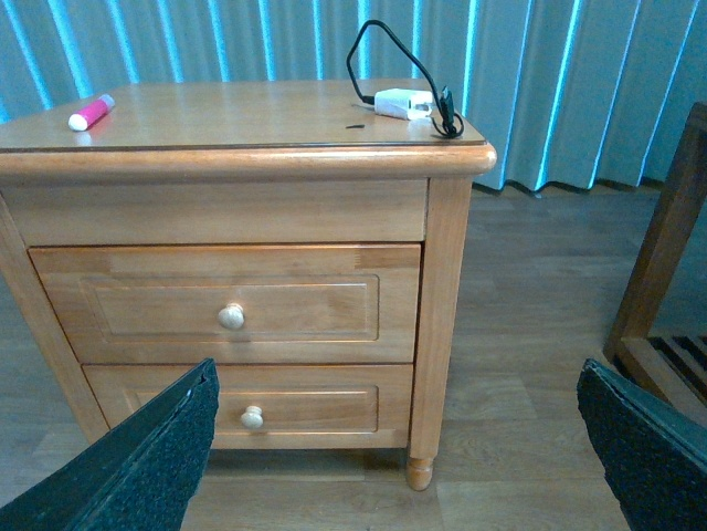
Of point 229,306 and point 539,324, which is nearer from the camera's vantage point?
point 229,306

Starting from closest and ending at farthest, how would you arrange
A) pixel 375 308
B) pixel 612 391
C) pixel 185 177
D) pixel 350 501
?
pixel 612 391 < pixel 185 177 < pixel 375 308 < pixel 350 501

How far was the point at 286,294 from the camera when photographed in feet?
1.422

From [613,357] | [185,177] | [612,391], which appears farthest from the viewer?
[613,357]

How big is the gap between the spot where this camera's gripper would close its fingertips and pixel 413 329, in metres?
0.360

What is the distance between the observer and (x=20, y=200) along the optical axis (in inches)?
15.15

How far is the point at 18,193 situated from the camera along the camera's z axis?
381 millimetres

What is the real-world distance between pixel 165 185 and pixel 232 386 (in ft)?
0.797

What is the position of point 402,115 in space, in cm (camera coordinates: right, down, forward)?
(4.6, -14.9, 42.0)

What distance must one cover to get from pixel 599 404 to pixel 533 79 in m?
1.505

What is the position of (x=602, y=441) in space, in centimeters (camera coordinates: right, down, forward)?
(5.2, 3.5, 9.0)

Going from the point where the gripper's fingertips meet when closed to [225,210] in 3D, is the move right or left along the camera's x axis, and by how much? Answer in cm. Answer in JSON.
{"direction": "left", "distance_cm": 12.1}

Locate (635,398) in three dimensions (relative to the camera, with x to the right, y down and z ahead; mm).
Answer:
(53, 24, 82)

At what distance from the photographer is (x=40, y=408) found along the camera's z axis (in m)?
0.753

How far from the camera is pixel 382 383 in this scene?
498 mm

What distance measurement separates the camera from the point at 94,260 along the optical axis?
41.7cm

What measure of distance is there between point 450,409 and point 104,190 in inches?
23.75

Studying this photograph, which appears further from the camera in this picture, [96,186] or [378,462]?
[378,462]

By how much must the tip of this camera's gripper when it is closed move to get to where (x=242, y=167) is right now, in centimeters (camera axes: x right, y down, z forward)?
(-9.8, -10.6, 25.5)

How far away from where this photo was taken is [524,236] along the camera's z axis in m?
1.244

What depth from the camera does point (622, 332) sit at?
2.600 ft

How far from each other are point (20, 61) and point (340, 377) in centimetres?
138.5

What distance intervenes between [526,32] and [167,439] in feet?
4.976

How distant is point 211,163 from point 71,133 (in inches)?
6.45

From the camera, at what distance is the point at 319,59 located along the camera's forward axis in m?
1.313

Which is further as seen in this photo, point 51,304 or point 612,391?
point 51,304

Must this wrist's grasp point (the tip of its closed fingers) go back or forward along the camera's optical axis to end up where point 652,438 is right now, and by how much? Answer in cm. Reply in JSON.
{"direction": "back", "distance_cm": 2.3}
